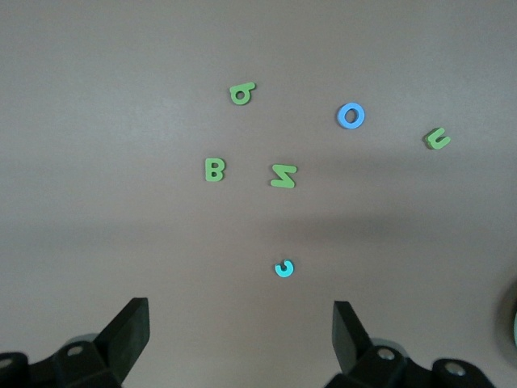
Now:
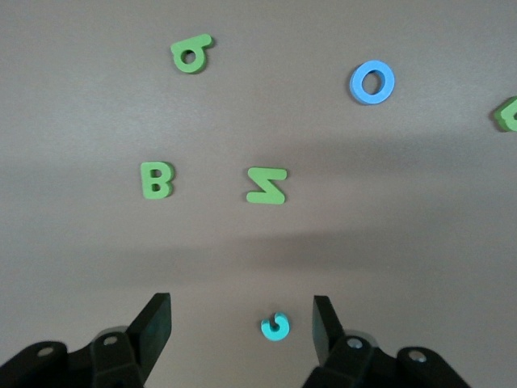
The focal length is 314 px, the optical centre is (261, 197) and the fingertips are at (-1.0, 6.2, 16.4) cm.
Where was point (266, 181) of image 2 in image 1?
[283, 173]
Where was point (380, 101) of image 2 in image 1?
[355, 127]
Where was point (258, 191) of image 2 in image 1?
[278, 179]
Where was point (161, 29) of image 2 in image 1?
[224, 77]
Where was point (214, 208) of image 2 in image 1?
[249, 189]
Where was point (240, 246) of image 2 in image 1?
[264, 214]
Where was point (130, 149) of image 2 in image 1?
[198, 149]
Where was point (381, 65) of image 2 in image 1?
[357, 105]
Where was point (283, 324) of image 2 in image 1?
[290, 266]
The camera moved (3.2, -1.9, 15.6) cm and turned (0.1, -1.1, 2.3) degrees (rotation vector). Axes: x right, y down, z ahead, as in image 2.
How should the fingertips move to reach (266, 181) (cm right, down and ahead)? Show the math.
In image 1: (283, 173)
Lens distortion: small
Corrected for the turn = (283, 173) rotated by (-0.1, 1.1, -2.3) degrees = (288, 173)
Disparity in x = 288 - 266 = 22 px
Pixels from centre = 288 - 261 = 27 px
Depth = (focal length * move right - pixels from centre * move ahead) / disparity = (314 * 3.2 - 27 * 15.6) / 22 = (1004.8 - 421.2) / 22 = 583.6 / 22 = 26.5 cm
Right of the camera = (x - centre x) * depth / focal length = (266 - 261) * 26.5 / 314 = 0.4 cm
Down from the camera = (y - centre y) * depth / focal length = (181 - 197) * 26.5 / 314 = -1.4 cm
From the fingertips = (right, down, depth) - fingertips = (0.4, -1.4, 26.5) - (-1.0, 6.2, 16.4) = (1.4, -7.6, 10.1) cm
Between the fingers? no
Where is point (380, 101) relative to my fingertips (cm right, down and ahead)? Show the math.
In image 1: (355, 127)
Lens distortion: small
Corrected for the turn = (355, 127) rotated by (-0.1, 1.1, -2.3) degrees = (359, 123)
Disparity in y = 123 - 101 = 22 px
Pixels from centre = 123 - 197 = -74 px
Depth = (focal length * move down - pixels from centre * move ahead) / disparity = (314 * (-1.9) - (-74) * 15.6) / 22 = (-596.6 - (-1154.4)) / 22 = 557.8 / 22 = 25.4 cm
Right of the camera = (x - centre x) * depth / focal length = (380 - 261) * 25.4 / 314 = 9.6 cm
Down from the camera = (y - centre y) * depth / focal length = (101 - 197) * 25.4 / 314 = -7.8 cm
From the fingertips = (right, down, depth) - fingertips = (9.6, -7.8, 25.4) - (-1.0, 6.2, 16.4) = (10.6, -14.0, 9.0) cm
Between the fingers? no
